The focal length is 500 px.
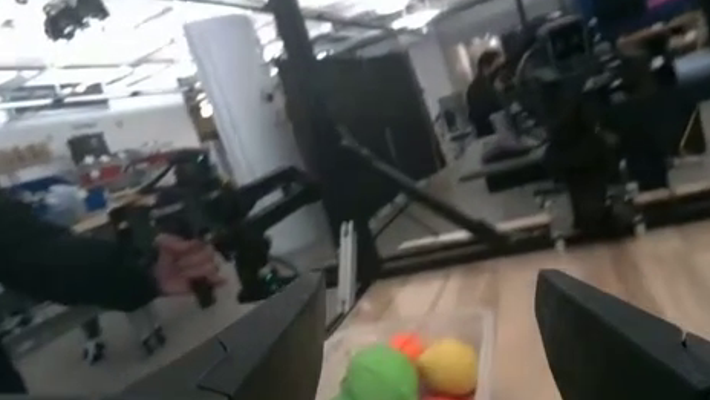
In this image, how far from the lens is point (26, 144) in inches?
175.79

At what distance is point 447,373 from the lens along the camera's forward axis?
38.4 cm

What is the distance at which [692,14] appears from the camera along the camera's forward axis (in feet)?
2.81

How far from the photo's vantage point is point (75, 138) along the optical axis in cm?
460.0

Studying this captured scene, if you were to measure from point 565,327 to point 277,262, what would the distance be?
904 mm

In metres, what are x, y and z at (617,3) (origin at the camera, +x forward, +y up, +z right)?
(1.109, 0.453, 0.606)

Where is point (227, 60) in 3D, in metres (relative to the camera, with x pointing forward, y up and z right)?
(4.346, 1.199, -1.094)

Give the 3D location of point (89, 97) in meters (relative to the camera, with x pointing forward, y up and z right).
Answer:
(4.761, 0.956, -2.470)

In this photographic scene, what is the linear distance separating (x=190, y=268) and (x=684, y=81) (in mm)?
1020

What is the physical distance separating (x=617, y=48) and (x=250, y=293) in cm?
72.0

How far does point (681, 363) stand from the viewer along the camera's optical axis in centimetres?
6.1

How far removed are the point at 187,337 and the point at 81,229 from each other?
0.98m

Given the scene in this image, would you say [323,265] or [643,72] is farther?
[323,265]

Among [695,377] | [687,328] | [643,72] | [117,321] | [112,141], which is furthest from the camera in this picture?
[112,141]

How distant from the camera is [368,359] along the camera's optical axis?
1.254 feet

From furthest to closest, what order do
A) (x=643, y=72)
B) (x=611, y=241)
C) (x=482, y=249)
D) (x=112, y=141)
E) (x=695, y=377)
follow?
(x=112, y=141) → (x=482, y=249) → (x=611, y=241) → (x=643, y=72) → (x=695, y=377)

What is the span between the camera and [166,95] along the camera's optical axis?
4912 mm

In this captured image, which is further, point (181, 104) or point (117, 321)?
point (181, 104)

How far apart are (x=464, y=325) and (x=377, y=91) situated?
13.773ft

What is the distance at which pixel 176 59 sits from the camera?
4.86m

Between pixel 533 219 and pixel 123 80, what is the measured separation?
15.862 feet

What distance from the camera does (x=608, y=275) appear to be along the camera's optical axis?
1.902 feet

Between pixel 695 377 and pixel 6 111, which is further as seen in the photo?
pixel 6 111
